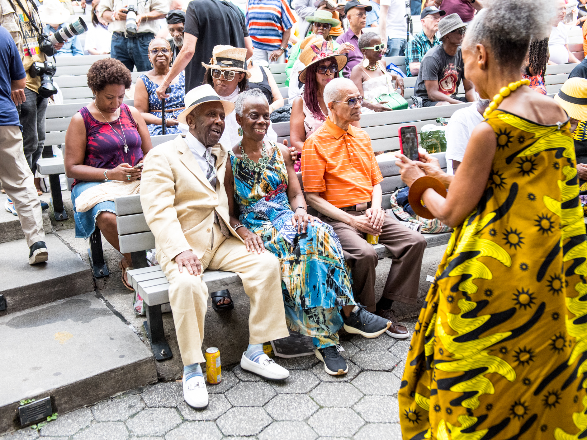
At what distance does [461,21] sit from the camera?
6.05 m

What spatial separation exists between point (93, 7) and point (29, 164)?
11.0 ft

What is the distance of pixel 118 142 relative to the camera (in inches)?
152

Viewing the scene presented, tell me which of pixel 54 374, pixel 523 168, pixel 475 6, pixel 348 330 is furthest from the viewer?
pixel 475 6

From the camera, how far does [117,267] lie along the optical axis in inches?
158

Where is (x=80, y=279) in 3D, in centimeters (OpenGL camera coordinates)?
(-146, -41, -357)

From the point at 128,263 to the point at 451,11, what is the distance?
555cm

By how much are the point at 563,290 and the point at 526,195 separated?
0.32 m

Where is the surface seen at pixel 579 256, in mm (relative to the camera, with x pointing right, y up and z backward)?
(912, -116, -1663)

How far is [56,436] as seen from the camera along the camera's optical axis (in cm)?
242

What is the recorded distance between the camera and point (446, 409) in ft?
5.44

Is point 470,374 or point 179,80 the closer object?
point 470,374

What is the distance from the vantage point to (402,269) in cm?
346

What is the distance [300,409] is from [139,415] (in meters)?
0.80

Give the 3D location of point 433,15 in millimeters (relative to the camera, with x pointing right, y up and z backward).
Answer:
(1883, 2752, -7014)

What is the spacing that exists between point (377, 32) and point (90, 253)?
17.0ft

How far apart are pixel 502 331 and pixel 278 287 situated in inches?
62.3

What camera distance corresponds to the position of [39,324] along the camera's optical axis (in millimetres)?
3147

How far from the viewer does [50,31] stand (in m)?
5.14

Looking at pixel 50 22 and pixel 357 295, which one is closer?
pixel 357 295

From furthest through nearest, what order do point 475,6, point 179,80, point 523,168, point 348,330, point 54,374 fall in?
1. point 475,6
2. point 179,80
3. point 348,330
4. point 54,374
5. point 523,168

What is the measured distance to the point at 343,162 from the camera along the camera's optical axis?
143 inches
